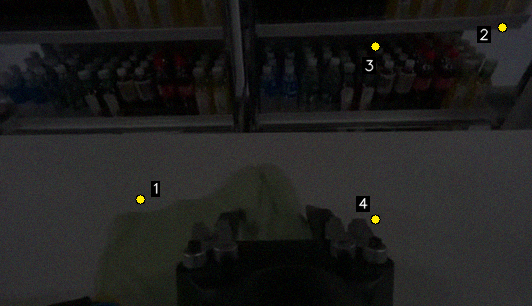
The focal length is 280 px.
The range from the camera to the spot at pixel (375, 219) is 9.0 inches.
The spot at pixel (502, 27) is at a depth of 36.1 inches.
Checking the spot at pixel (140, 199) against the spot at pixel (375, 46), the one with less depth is the spot at pixel (140, 199).
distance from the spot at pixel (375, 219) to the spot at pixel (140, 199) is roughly 8.2 inches
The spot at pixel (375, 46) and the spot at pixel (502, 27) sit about 16.0 inches from each other.
